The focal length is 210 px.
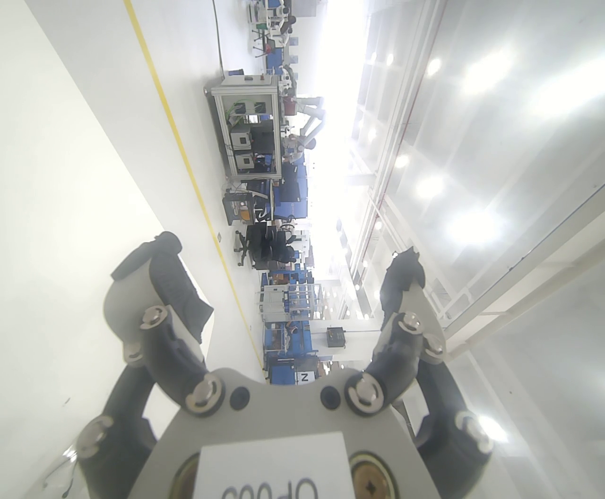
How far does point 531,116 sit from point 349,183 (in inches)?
151.24

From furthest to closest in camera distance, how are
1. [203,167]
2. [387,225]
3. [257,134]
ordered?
[387,225], [257,134], [203,167]

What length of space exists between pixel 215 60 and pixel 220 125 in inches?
32.36

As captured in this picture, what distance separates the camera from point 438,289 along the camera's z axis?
5.030 m

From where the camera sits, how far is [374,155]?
20.046 ft

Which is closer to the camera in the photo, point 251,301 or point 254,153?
point 254,153

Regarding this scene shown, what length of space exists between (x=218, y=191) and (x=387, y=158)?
4.535 meters

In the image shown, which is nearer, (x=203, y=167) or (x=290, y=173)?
(x=203, y=167)

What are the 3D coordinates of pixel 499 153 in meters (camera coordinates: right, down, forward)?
(3.154, -1.431, 3.192)

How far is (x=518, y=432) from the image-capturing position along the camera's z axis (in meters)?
3.644

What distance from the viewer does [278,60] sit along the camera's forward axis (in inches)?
192.28

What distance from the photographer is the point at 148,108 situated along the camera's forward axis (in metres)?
1.636

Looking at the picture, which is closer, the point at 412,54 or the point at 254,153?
the point at 254,153

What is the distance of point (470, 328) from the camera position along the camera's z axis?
4.345 m

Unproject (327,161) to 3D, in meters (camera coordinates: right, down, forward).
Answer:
(1.084, -2.571, 6.291)

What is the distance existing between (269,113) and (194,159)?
1.349 meters

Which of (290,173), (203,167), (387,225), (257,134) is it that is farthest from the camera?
(387,225)

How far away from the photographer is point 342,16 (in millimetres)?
5068

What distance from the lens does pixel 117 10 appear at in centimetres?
136.5

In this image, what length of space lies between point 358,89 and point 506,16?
3618 millimetres

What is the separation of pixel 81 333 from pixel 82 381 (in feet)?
0.255

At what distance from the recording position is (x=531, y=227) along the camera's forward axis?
9.916 ft

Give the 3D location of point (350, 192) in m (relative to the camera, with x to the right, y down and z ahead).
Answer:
(1.835, -1.736, 6.545)
